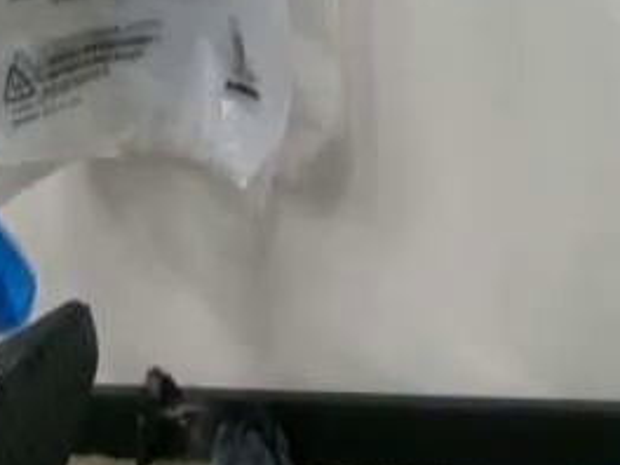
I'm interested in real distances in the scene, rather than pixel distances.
1. How much distance lies between the point at (x=468, y=118) and the point at (x=588, y=149), point to point? Roughly is fine.
76mm
2. Work out how far the point at (x=376, y=198) is from the camera's viewpoint. Roughly is fine.
518mm
3. Less than 300mm from the camera: is that where the point at (x=351, y=139) is? Return a boolean.
false
4. distance from camera to the point at (x=282, y=109)? Roughly is fine.
396mm
5. What's the distance between the point at (x=282, y=109) and the point at (x=543, y=78)? Roughly is fine.
177mm
